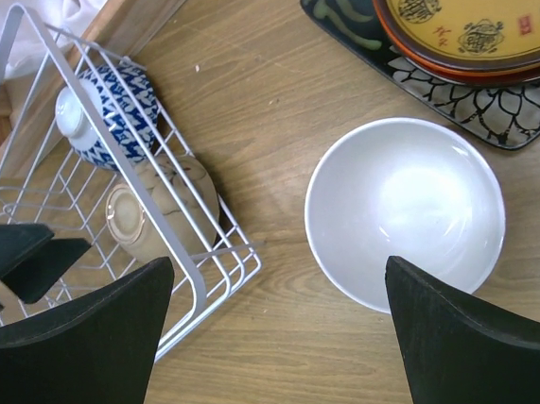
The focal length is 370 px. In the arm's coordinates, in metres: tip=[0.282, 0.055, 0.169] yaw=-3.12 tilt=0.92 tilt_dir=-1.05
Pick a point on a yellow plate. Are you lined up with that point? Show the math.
Yellow plate: at (465, 29)
Going straight down, the gripper lands at: (387, 227)
Gap right in the image ≈ 0.051 m
Gap up in the image ≈ 0.119 m
Image right, in the arm's axes = (cos(yaw), sin(yaw)) = (cos(-3.12), sin(-3.12)) = (-1.000, -0.022)
Image up, in the arm's axes = (-sin(yaw), cos(yaw)) = (0.022, -1.000)
Move = gap right × image right + gap up × image up = 0.051 × (-1.000, -0.022) + 0.119 × (0.022, -1.000) = (-0.048, -0.120) m
Target = tip + move = (0.282, 0.055) + (-0.048, -0.120) = (0.234, -0.065) m
Length of the move = √((-0.048)² + (-0.120)²) = 0.129 m
Lined up (within 0.02 m)? 0.129 ≥ 0.02, so no
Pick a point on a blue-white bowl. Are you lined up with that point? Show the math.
Blue-white bowl: at (75, 126)
Going straight down, the gripper lands at: (387, 227)
Gap right in the image ≈ -0.278 m
Gap up in the image ≈ 0.087 m
Image right, in the arm's axes = (cos(yaw), sin(yaw)) = (cos(-3.12), sin(-3.12)) = (-1.000, -0.022)
Image up, in the arm's axes = (-sin(yaw), cos(yaw)) = (0.022, -1.000)
Move = gap right × image right + gap up × image up = -0.278 × (-1.000, -0.022) + 0.087 × (0.022, -1.000) = (0.280, -0.081) m
Target = tip + move = (0.282, 0.055) + (0.280, -0.081) = (0.562, -0.026) m
Length of the move = √(0.280² + (-0.081)²) = 0.291 m
Lined up (within 0.02 m)? 0.291 ≥ 0.02, so no
